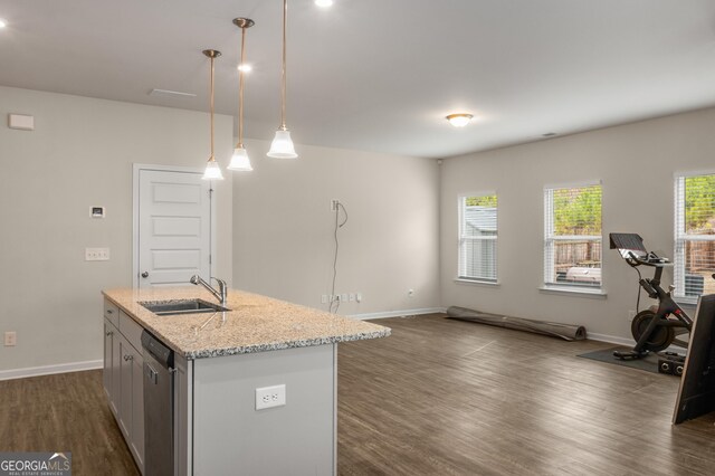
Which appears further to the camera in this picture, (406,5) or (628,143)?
(628,143)

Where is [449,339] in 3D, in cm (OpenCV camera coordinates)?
(117, 128, 645)

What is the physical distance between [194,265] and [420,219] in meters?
4.20

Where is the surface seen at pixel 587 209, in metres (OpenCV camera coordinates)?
(2.95, -0.37, 6.53)

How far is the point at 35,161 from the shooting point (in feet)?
15.5

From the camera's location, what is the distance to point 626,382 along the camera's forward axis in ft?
14.5

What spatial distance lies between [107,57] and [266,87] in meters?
1.31

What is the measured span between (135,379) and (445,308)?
6.58m

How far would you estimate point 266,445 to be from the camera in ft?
6.68

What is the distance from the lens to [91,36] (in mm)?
3447

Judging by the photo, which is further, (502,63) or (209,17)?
(502,63)

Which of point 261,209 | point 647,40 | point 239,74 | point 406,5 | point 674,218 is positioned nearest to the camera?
point 406,5

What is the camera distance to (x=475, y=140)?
701 centimetres

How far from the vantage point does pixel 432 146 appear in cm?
754

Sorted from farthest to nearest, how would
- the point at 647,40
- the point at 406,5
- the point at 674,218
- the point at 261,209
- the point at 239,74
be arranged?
the point at 261,209, the point at 674,218, the point at 239,74, the point at 647,40, the point at 406,5

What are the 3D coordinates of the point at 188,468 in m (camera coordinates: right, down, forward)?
(-0.63, 0.86, 1.88)

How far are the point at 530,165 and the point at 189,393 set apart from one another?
6337 millimetres

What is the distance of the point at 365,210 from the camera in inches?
311

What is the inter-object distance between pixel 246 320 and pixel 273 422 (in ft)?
2.18

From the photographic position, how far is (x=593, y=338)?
636 cm

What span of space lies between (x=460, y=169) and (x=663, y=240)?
336 cm

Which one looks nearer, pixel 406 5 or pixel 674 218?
pixel 406 5

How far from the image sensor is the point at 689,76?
4.28m
